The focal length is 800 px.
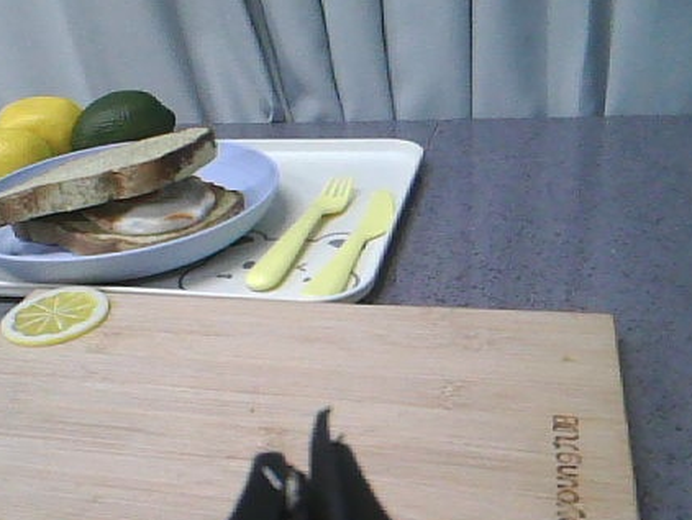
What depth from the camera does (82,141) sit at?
2.234ft

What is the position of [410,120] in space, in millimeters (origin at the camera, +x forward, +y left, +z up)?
(741, -58, 127)

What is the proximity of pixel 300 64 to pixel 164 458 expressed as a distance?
0.481 m

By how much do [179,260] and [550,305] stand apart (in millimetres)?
218

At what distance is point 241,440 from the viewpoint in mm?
334

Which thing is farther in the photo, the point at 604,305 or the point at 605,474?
the point at 604,305

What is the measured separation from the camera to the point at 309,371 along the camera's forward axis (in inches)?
14.72

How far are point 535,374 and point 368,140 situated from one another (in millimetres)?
343

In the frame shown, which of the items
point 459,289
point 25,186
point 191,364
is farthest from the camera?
point 25,186

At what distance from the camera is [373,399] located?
35.1cm

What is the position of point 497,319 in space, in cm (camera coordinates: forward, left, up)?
(39.9, -7.4, -2.9)

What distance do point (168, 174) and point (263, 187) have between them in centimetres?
9.2

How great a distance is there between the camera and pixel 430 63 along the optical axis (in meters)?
0.703

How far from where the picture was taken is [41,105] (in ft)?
2.302

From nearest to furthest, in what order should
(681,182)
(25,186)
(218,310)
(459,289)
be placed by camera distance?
(218,310), (459,289), (25,186), (681,182)

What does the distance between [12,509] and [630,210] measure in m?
0.409

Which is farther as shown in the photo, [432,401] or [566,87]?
[566,87]

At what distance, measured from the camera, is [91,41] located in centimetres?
77.8

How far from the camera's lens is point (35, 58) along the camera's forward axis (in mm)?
822

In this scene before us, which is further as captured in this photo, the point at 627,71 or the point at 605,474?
the point at 627,71

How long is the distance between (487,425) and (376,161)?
35.3 centimetres

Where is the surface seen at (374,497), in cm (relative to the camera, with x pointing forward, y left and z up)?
(9.7, -0.3, -2.9)

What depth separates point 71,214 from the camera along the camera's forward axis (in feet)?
1.673
